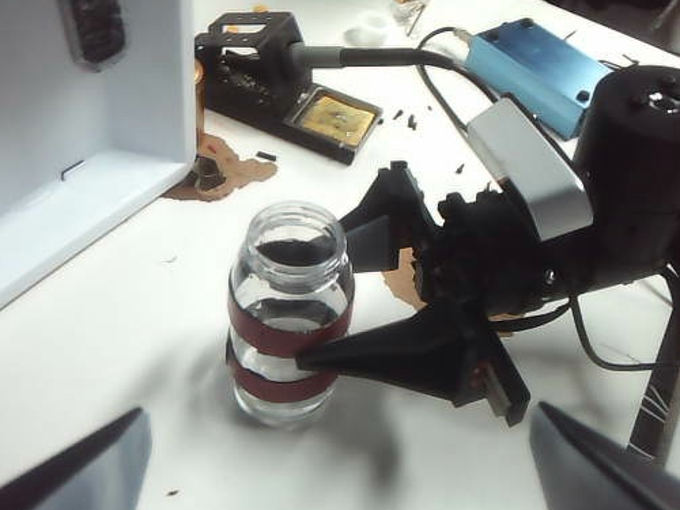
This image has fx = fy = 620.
[request] How far back from the lens is the soldering station seen at (283,71)? Round it. Use a full sentence.
[reply] The image puts the soldering station seen at (283,71) at a depth of 52 cm.
[request] How far back from the lens is the bottle seen at (290,312)? Round it. Use a full sentence.
[reply] The image puts the bottle seen at (290,312) at a depth of 27 cm.
[request] How far back from the lens is the surface at (214,157)? Round it. Use a full sentence.
[reply] The image puts the surface at (214,157) at a depth of 50 cm.
